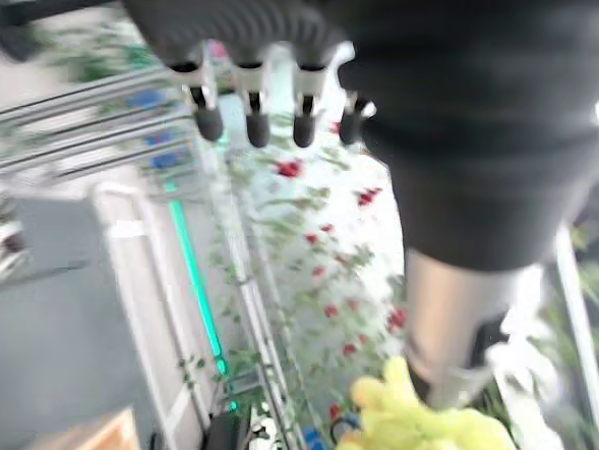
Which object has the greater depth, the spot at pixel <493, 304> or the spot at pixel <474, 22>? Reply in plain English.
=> It's the spot at pixel <493, 304>.
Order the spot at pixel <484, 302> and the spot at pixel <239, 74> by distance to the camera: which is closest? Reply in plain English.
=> That's the spot at pixel <484, 302>.
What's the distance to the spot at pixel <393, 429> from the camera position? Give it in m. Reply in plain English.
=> It's roughly 0.139 m from the lens.
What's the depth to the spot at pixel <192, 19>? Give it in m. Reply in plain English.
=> It's roughly 0.078 m from the lens.
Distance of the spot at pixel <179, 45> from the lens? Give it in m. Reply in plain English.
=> About 0.089 m.
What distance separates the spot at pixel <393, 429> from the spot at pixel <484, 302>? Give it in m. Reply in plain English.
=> About 0.105 m apart.
